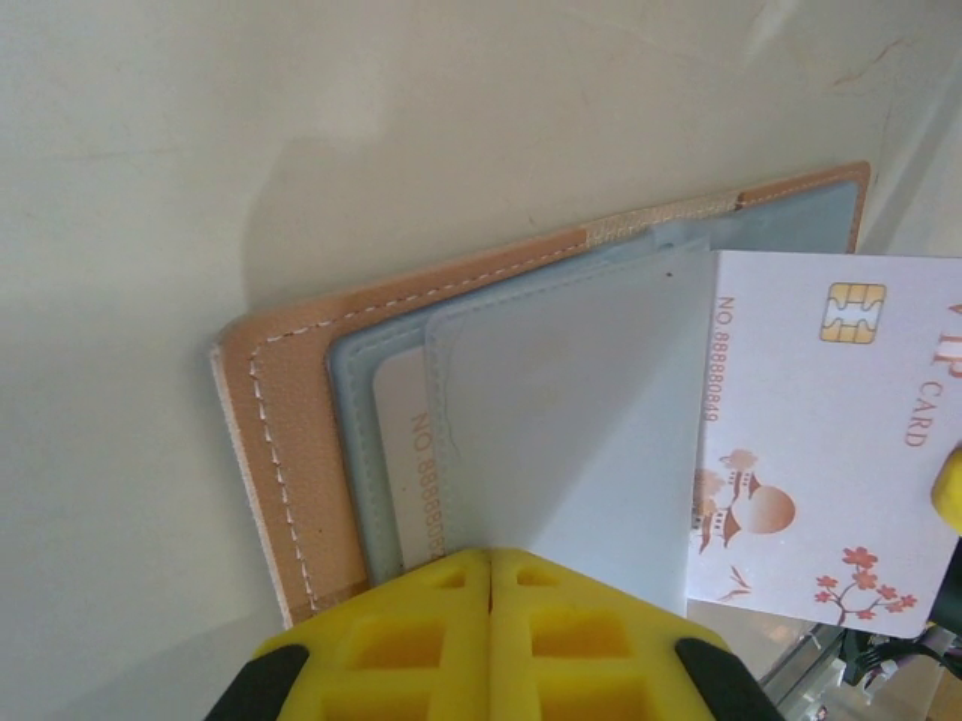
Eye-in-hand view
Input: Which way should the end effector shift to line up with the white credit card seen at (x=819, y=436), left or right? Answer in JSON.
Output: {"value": "right"}
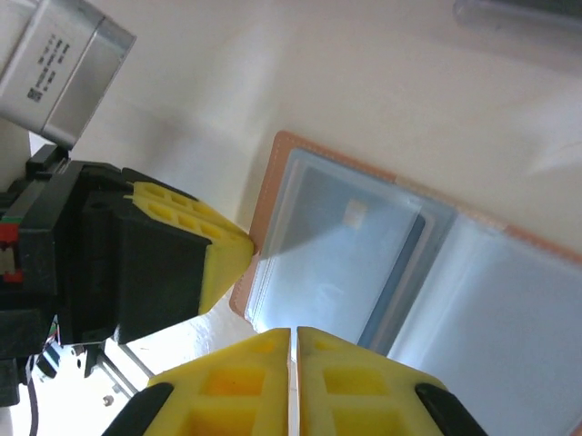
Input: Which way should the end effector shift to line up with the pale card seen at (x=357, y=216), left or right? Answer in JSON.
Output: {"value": "right"}
